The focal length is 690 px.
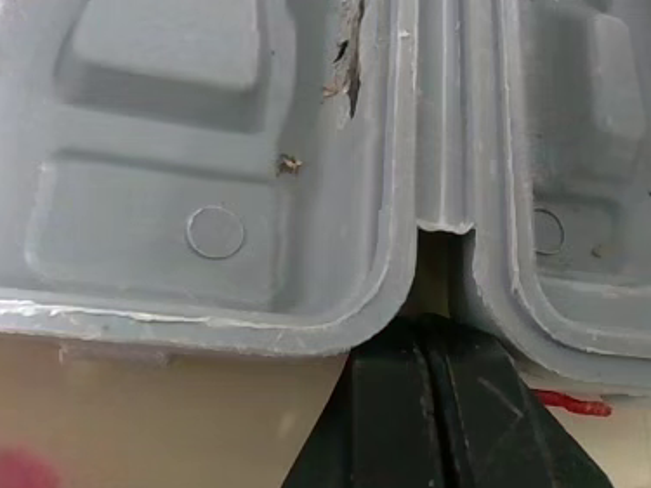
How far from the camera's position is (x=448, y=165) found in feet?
0.295

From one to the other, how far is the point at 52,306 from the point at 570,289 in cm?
6.2

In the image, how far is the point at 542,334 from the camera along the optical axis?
3.19 inches

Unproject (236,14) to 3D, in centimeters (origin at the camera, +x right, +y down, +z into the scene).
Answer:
(-1.3, -3.4, 10.3)

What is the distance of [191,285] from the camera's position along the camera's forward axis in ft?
0.303

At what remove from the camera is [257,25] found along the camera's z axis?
0.103 meters

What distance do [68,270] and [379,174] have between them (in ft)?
0.139

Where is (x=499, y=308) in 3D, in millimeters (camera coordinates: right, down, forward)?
(21, 8, 82)

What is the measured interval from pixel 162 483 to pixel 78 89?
0.057m

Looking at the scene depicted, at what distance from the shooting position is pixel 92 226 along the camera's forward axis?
9.3cm

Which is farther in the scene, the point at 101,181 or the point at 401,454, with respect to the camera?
the point at 101,181

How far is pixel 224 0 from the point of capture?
10.3 cm

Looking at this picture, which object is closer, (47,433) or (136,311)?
(136,311)

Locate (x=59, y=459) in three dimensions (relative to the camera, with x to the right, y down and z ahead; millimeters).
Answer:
(-38, 31, 97)

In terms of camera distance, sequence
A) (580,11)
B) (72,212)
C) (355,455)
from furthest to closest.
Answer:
(580,11) > (72,212) > (355,455)

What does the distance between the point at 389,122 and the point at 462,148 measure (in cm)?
1.0

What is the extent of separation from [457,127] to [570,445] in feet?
0.147

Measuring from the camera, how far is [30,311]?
73mm

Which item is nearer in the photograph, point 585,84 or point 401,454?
point 401,454

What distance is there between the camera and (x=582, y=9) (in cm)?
12.0

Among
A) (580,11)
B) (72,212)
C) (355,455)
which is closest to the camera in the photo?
(355,455)

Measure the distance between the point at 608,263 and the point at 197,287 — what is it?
6.5 cm

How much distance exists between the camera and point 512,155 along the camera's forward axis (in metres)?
0.090
